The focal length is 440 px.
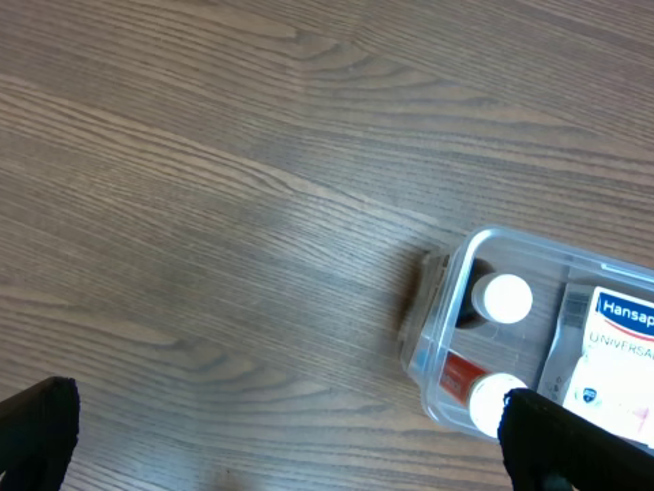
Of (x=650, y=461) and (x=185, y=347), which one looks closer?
(x=650, y=461)

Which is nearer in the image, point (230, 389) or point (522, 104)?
point (230, 389)

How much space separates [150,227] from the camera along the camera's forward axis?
1.172 feet

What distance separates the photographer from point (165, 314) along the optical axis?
35.5 centimetres

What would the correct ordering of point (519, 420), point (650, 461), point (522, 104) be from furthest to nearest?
1. point (522, 104)
2. point (519, 420)
3. point (650, 461)

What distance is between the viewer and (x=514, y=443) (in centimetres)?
9.4

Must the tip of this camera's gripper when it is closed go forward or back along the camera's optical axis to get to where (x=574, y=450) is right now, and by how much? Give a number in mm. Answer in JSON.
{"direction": "back", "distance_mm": 19}

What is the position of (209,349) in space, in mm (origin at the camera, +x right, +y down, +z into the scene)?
(-98, 86, 359)

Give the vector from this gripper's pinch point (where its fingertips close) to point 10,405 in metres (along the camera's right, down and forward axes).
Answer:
(-0.046, -0.006, -0.023)

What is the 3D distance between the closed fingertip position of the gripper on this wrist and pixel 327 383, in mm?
288

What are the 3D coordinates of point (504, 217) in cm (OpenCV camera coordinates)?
(15.3, -2.4, 39.7)

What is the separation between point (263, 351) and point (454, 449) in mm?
181

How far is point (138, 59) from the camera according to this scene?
0.362 metres

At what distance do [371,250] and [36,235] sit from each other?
280 mm

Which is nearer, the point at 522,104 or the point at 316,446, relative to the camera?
the point at 316,446

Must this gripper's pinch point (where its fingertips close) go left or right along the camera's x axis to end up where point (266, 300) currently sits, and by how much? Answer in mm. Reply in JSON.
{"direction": "left", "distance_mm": 42}

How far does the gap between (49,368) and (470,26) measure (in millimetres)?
464

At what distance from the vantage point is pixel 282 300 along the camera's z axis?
0.369 meters

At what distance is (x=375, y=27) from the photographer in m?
0.391

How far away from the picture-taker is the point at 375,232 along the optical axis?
0.382 metres

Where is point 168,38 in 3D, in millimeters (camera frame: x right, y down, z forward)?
(-136, -177, 366)

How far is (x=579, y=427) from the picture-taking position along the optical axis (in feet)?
0.252

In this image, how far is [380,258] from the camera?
38.1cm

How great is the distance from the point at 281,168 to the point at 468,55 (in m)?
0.194

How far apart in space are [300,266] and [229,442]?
0.513ft

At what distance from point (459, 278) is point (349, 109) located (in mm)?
184

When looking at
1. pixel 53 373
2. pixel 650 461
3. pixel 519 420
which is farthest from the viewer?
pixel 53 373
